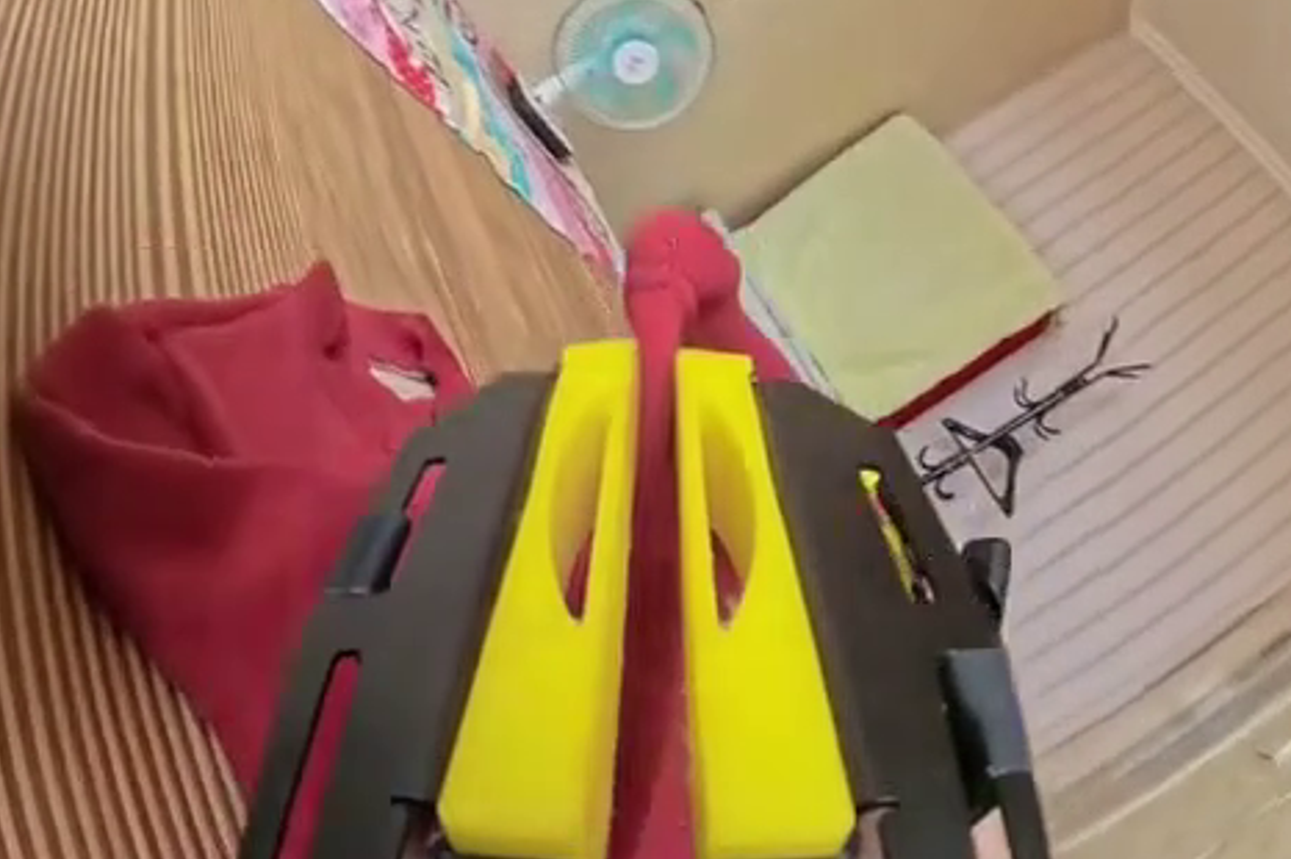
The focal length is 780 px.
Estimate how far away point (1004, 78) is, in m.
3.774
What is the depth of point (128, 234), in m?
0.394
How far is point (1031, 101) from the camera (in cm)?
385.7
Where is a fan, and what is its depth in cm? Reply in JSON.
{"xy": [633, 56], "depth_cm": 219.9}
